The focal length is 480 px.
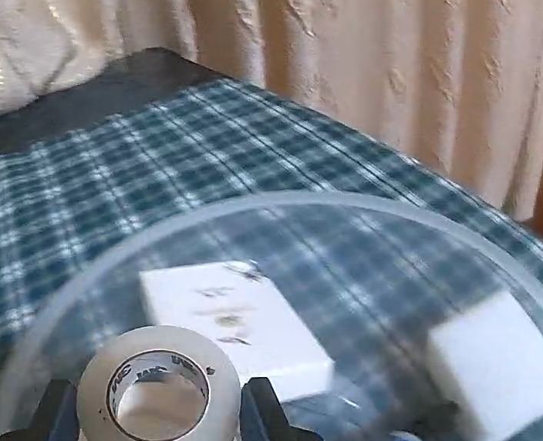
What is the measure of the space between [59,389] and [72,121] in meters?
0.380

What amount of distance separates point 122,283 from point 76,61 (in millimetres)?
391

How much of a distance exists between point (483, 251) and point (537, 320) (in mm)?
41

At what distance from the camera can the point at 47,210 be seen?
29.9 centimetres

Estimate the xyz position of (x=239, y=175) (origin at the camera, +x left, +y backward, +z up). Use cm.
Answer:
(2.1, -31.4, 3.0)

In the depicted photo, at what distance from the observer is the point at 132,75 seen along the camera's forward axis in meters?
0.513

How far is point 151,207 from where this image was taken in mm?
291

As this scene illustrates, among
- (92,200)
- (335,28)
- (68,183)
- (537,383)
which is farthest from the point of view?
(335,28)

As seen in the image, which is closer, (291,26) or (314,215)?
(314,215)

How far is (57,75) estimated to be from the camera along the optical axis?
1.589ft

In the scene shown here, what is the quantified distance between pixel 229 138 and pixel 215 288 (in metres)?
0.185

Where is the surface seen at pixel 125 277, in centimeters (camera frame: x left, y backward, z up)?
(6.5, -20.5, -2.5)

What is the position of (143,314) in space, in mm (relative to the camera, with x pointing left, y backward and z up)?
(58, -211, -43)

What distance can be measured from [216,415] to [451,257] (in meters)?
0.175

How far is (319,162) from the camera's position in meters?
0.326

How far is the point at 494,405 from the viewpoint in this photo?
0.148 m

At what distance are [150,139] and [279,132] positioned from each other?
4.08 inches

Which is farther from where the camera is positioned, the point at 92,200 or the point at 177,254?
the point at 92,200

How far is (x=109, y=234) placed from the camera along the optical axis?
0.889 ft

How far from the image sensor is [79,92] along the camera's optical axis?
48.3 centimetres

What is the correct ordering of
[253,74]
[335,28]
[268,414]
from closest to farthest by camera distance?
[268,414], [253,74], [335,28]

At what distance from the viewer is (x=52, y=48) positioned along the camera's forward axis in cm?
46.7
